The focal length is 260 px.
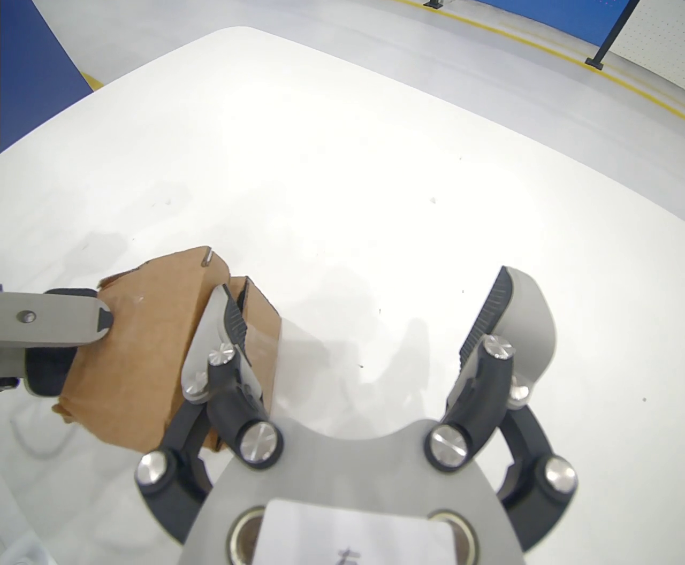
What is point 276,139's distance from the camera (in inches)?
12.29

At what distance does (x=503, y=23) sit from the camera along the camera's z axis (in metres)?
2.060

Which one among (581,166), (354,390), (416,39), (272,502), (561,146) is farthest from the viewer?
(416,39)

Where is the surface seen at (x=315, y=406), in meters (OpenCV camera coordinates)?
(-0.024, 0.098, 0.182)

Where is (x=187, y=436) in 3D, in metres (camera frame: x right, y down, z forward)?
(-0.046, 0.047, 0.070)

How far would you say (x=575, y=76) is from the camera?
5.677ft

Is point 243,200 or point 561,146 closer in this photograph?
point 243,200

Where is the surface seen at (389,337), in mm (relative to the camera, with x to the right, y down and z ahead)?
(33, 54, 208)

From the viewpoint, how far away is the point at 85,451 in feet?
0.521

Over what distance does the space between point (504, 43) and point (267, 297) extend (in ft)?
9.216

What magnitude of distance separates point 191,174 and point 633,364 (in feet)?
1.526

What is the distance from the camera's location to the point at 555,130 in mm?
1422

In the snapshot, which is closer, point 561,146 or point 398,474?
point 398,474

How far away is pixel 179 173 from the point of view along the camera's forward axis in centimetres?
28.1

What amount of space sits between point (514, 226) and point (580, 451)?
0.200m

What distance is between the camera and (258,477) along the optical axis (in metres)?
0.052

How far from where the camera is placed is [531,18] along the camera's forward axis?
6.516 ft

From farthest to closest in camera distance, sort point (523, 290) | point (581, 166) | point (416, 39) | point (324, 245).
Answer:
point (416, 39) > point (581, 166) > point (324, 245) > point (523, 290)

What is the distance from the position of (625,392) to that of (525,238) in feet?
0.502

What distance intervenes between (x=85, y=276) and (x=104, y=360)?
0.584ft

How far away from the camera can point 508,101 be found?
1538 mm

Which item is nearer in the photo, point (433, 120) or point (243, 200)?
point (243, 200)

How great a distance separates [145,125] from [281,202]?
23.9 cm
